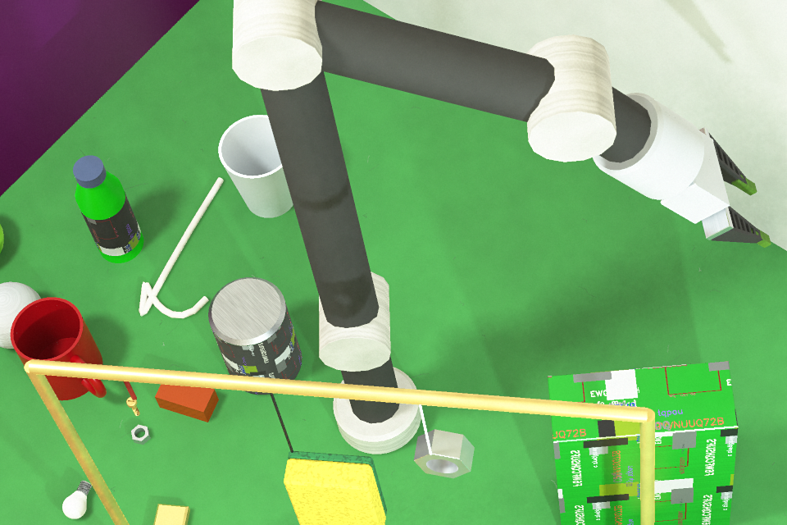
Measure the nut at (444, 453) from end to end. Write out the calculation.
Physical size: about 4.4 cm
Edge pixels: (415, 448), (472, 459)
Apparent size = sqrt((472 - 415)^2 + (459 - 448)^2) = 58 px
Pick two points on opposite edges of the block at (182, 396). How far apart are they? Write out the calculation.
Physical size: about 5.9 cm
Edge pixels: (158, 389), (215, 407)
Apparent size = sqrt((215 - 158)^2 + (407 - 389)^2) = 60 px
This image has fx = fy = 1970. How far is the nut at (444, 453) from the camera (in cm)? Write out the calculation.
Distance = focal length * physical size / apparent size = 1970 * 4.4 / 58 = 149.4 cm
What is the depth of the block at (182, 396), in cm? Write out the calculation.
Distance = focal length * physical size / apparent size = 1970 * 5.9 / 60 = 193.7 cm
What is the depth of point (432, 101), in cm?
208.6
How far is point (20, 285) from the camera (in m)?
1.960
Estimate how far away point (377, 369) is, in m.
1.777
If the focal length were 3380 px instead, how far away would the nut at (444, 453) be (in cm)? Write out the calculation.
Distance = focal length * physical size / apparent size = 3380 * 4.4 / 58 = 256.4 cm
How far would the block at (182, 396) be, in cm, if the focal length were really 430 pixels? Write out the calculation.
Distance = focal length * physical size / apparent size = 430 * 5.9 / 60 = 42.3 cm
